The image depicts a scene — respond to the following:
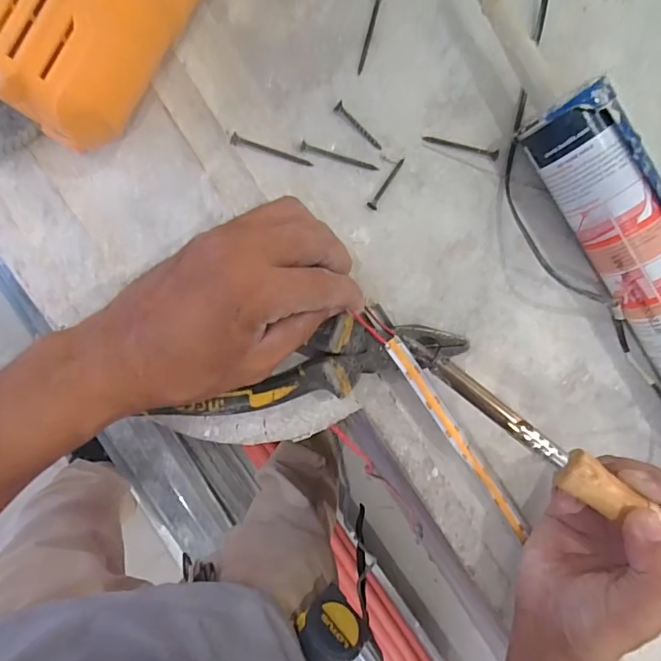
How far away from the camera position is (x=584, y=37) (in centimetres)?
30.3

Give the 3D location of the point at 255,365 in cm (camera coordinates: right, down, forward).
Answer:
(-3.6, 1.7, 23.4)

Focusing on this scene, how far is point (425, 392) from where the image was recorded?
28.3 centimetres

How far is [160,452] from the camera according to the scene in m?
1.010

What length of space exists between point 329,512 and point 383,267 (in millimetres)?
555

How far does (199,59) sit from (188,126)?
0.125 ft

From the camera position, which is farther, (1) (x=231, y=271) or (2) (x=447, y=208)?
(2) (x=447, y=208)

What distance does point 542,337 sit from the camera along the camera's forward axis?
0.317m

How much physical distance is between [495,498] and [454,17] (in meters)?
0.303

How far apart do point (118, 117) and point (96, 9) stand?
4.3cm

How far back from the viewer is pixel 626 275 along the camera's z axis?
281mm

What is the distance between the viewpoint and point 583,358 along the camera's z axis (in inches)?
12.68

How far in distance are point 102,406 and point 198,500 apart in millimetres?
911

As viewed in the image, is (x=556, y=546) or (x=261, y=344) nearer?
(x=261, y=344)

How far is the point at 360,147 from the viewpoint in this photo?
28.8cm

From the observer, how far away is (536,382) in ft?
1.044

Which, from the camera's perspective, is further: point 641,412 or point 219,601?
point 219,601

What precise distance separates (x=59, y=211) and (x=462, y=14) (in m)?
0.264

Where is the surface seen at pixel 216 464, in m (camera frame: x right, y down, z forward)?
(-0.252, 0.296, 1.064)

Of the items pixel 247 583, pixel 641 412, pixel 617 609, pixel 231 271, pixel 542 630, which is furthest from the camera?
pixel 247 583

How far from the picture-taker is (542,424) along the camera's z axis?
1.053 ft

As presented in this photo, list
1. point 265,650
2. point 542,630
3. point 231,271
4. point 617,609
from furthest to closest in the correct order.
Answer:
point 265,650 > point 542,630 > point 617,609 > point 231,271

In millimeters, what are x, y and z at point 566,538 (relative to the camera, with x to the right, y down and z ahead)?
(142, 125, 290)
